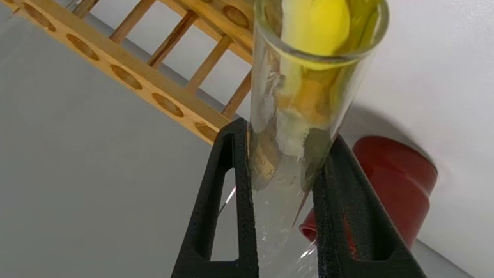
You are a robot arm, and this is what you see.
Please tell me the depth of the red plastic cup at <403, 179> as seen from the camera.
Approx. 0.299m

